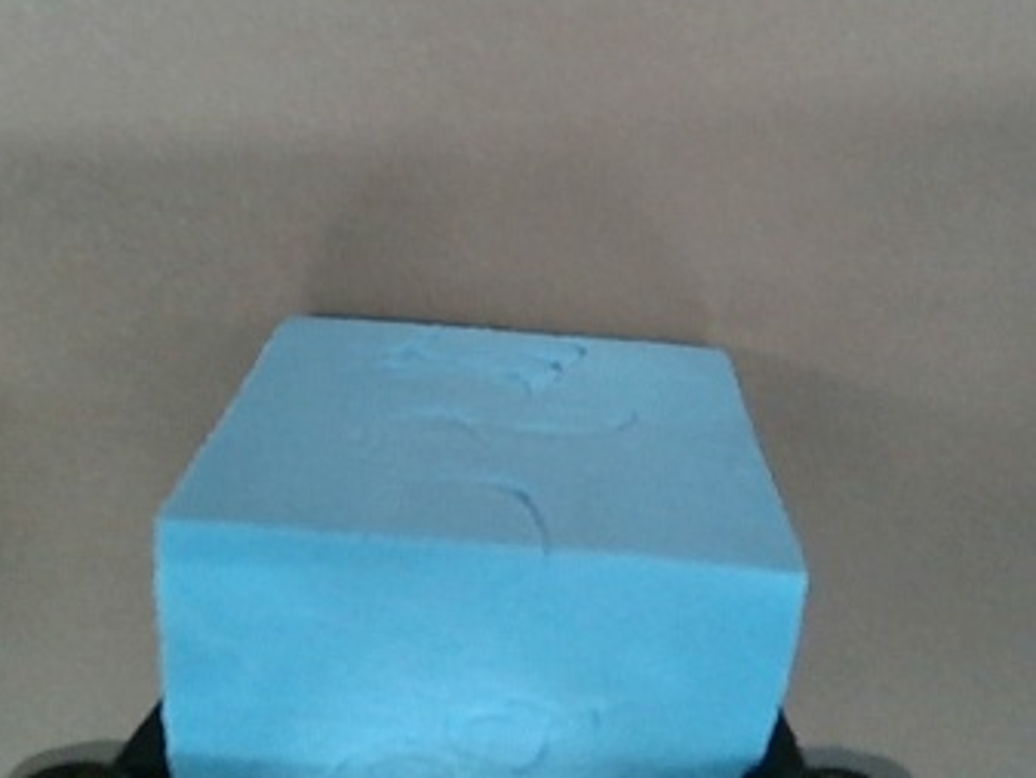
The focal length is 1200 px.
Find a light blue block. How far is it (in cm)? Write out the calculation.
Position in the image: (478, 576)
Edges: (164, 659), (791, 659)
Span in the image = 791 - 164 = 627 px
True span: about 6.0 cm
Distance = focal length * true span / span in the image = 1200 * 6.0 / 627 = 11.5 cm
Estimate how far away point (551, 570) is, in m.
0.112
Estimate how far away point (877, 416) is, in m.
0.167
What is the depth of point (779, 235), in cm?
16.1
